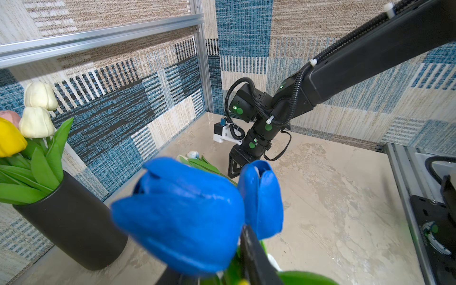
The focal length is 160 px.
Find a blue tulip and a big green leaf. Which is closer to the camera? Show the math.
Blue tulip: pixel (200, 228), depth ≈ 5.2 cm
Big green leaf: pixel (45, 177), depth ≈ 23.9 cm
Compare the depths: 5.2 < 23.9
Closer to the camera: blue tulip
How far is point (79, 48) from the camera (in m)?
0.333
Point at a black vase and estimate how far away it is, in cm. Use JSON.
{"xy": [70, 216], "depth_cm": 27.0}
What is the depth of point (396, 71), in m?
0.448
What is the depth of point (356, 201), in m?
0.410
